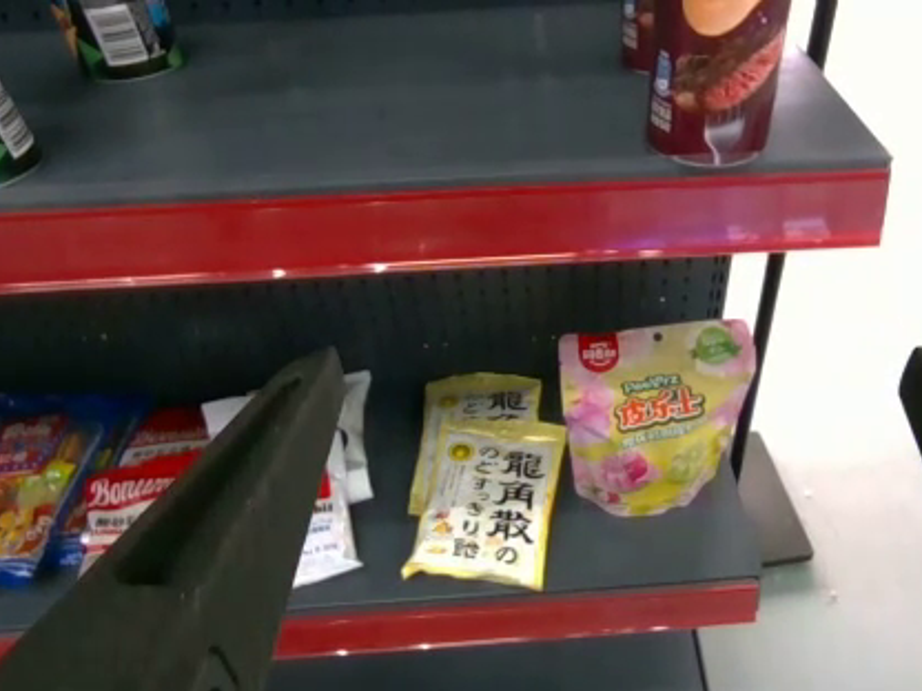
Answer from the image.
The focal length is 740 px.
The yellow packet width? 12.3 cm
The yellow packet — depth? 76.5 cm
